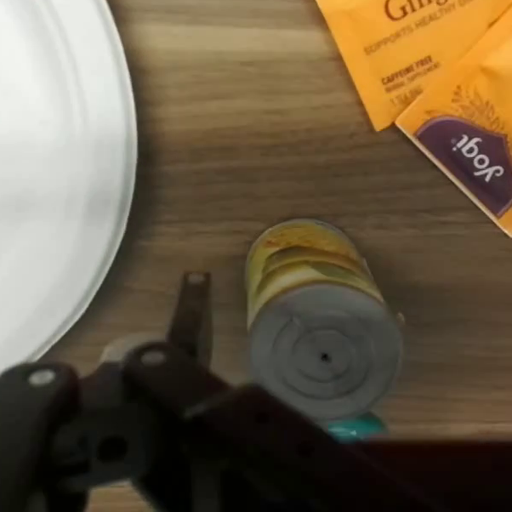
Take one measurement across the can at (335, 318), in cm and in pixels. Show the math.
Real size ≈ 4.0 cm
Endpoints: (247, 322), (400, 316)
Size in the image = √((400 - 247)² + (322 - 316)²) = 153 px
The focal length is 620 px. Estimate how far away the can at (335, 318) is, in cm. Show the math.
Depth = focal length · real size / size in the image = 620 · 4.0 / 153 = 16.2 cm
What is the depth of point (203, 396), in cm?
9.9
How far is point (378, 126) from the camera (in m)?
0.219
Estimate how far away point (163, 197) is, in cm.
22.8
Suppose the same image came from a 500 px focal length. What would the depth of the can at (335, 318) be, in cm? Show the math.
Depth = focal length · real size / size in the image = 500 · 4.0 / 153 = 13.1 cm
